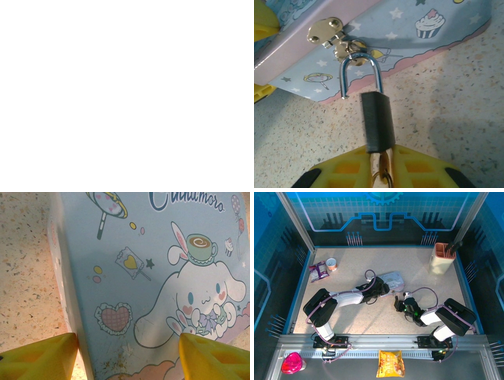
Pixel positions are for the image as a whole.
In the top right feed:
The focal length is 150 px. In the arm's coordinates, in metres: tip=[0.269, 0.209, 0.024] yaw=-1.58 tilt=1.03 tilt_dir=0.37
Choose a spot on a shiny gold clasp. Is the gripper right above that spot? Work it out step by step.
Shiny gold clasp: at (326, 30)
Where the gripper would land: (382, 152)
Gap right in the picture ~ -0.005 m
Gap up in the picture ~ 0.059 m
Picture right, in the arm's axes = (cos(yaw), sin(yaw)) = (cos(-1.58), sin(-1.58)) = (-0.009, -1.000)
Picture up, in the arm's axes = (-sin(yaw), cos(yaw)) = (1.000, -0.009)
Move = gap right * picture right + gap up * picture up = -0.005 * (-0.009, -1.000) + 0.059 * (1.000, -0.009) = (0.059, 0.004) m
New position = tip + move = (0.269, 0.209) + (0.059, 0.004) = (0.328, 0.213) m
Length of the move = sqrt(0.059**2 + 0.004**2) = 0.059 m
Lined up (within 0.02 m)? 0.059 >= 0.02, so no
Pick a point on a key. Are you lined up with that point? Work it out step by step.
Key: at (381, 166)
Where the gripper would land: (382, 152)
Gap right in the picture ~ -0.002 m
Gap up in the picture ~ -0.008 m
Picture right, in the arm's axes = (cos(yaw), sin(yaw)) = (cos(-1.58), sin(-1.58)) = (-0.009, -1.000)
Picture up, in the arm's axes = (-sin(yaw), cos(yaw)) = (1.000, -0.009)
Move = gap right * picture right + gap up * picture up = -0.002 * (-0.009, -1.000) + (-0.008) * (1.000, -0.009) = (-0.008, 0.002) m
New position = tip + move = (0.269, 0.209) + (-0.008, 0.002) = (0.261, 0.211) m
Length of the move = sqrt((-0.008)**2 + 0.002**2) = 0.008 m
Lined up (within 0.02 m)? 0.008 < 0.02, so yes
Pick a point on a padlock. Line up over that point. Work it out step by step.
Padlock: at (377, 121)
Where the gripper would land: (382, 152)
Gap right in the picture ~ 0.014 m (measured parallel to the ground, though from here the point appears left of the landing spot)
Gap up in the picture ~ 0.010 m
Picture right, in the arm's axes = (cos(yaw), sin(yaw)) = (cos(-1.58), sin(-1.58)) = (-0.009, -1.000)
Picture up, in the arm's axes = (-sin(yaw), cos(yaw)) = (1.000, -0.009)
Move = gap right * picture right + gap up * picture up = 0.014 * (-0.009, -1.000) + 0.010 * (1.000, -0.009) = (0.010, -0.014) m
New position = tip + move = (0.269, 0.209) + (0.010, -0.014) = (0.279, 0.195) m
Length of the move = sqrt(0.010**2 + (-0.014)**2) = 0.017 m
Lined up before moving (within 0.02 m)? 0.017 < 0.02, so yes
